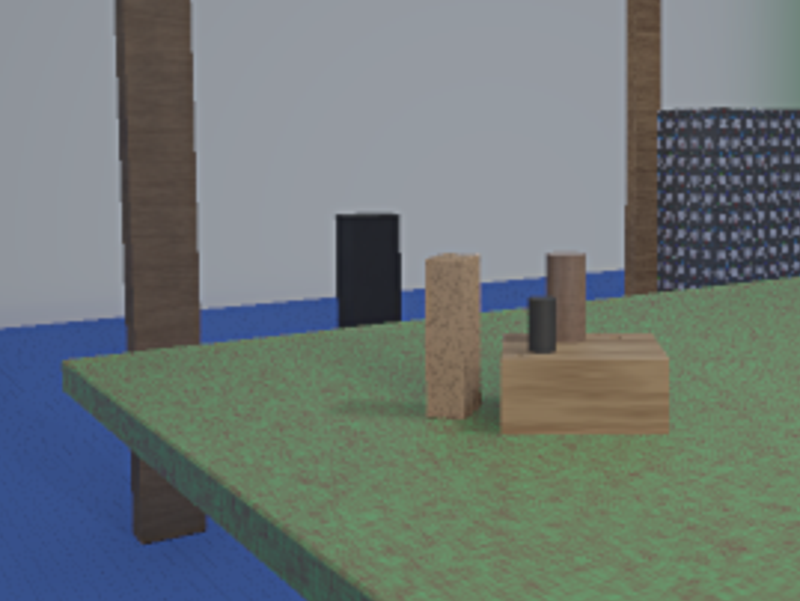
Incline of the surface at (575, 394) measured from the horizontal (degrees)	90°
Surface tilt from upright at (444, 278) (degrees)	0°
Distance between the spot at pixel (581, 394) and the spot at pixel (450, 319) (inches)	4.1 inches
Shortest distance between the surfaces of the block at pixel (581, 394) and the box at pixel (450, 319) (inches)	0.6 inches
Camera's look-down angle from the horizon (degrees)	9°
